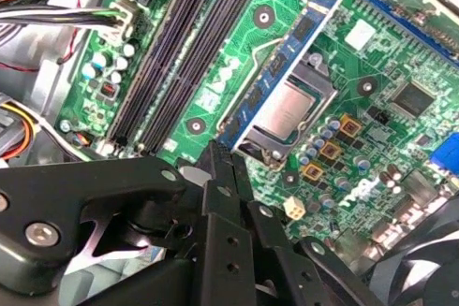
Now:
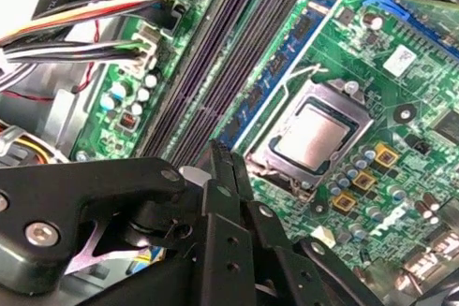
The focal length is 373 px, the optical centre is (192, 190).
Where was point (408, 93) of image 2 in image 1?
[369, 66]
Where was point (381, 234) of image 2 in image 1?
[350, 205]
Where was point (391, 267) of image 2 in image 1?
[359, 238]
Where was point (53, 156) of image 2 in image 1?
[38, 123]
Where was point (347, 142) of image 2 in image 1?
[313, 113]
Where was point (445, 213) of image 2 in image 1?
[408, 185]
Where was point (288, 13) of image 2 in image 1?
out of view
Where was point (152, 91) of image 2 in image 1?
[130, 60]
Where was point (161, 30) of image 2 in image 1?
[138, 1]
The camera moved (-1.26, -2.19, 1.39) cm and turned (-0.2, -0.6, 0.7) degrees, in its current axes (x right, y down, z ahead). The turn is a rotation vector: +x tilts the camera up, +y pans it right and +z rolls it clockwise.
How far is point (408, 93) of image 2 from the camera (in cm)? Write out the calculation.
Same point in image 1: (369, 66)
Lens distortion: small
Corrected for the turn = (369, 66) rotated by (0.2, 0.6, -0.7) degrees = (372, 62)
Parallax in x = 372 - 408 = -36 px
Pixels from centre = 372 - 192 = 180 px
Depth = (focal length * move right - pixels from centre * move ahead) / parallax = (373 * (-1.26) - 180 * 1.39) / (-36) = (-469.98 - 250.2) / (-36) = -720.18 / (-36) = 20.0 cm
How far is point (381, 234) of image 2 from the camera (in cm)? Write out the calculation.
Same point in image 1: (350, 205)
Lens distortion: small
Corrected for the turn = (350, 205) rotated by (0.2, 0.6, -0.7) degrees = (355, 202)
Parallax in y = 202 - 234 = -32 px
Pixels from centre = 202 - 190 = 12 px
Depth = (focal length * move down - pixels from centre * move ahead) / parallax = (373 * (-2.19) - 12 * 1.39) / (-32) = (-816.87 - 16.68) / (-32) = -833.55 / (-32) = 26.0 cm
